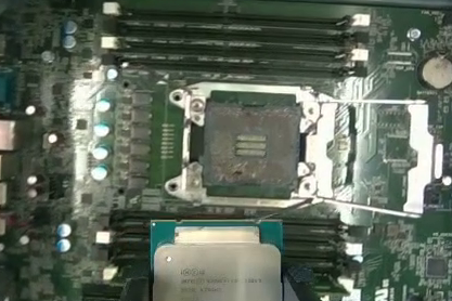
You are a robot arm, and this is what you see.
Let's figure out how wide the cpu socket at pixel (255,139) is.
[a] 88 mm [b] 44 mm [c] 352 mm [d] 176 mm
a

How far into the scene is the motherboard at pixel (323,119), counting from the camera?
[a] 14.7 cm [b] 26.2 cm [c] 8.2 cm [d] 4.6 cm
b

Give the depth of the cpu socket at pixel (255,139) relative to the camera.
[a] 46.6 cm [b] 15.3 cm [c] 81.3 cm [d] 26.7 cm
d

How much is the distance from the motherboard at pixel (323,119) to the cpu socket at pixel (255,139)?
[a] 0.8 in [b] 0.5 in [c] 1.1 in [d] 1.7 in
d

